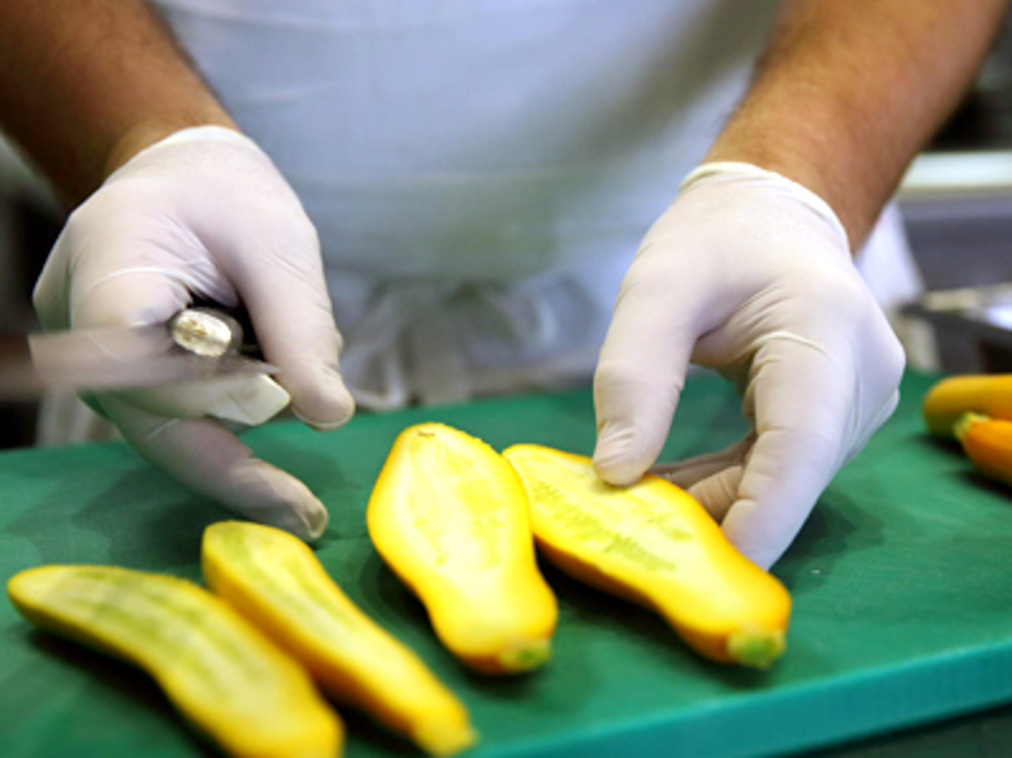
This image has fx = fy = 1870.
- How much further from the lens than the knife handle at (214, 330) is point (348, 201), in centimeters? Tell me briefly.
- Estimated 31 centimetres.
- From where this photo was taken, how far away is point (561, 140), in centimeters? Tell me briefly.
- It's about 120 centimetres away.
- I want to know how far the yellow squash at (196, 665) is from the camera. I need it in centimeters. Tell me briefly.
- Around 70 centimetres.
